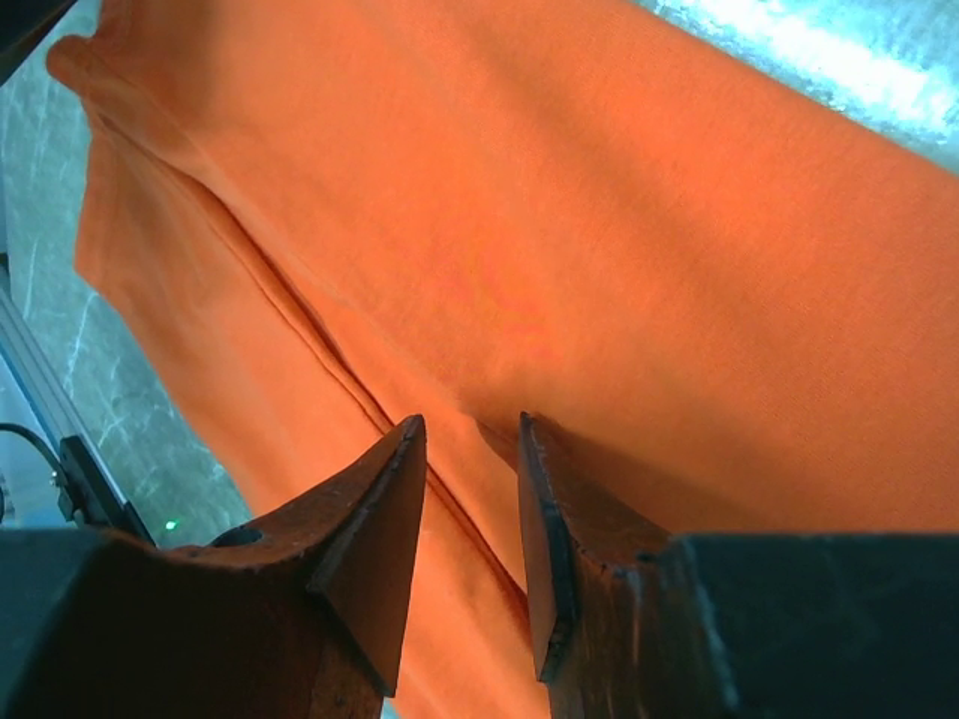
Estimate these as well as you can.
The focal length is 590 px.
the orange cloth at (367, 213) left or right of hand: left
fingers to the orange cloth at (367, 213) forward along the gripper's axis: 2.3 in
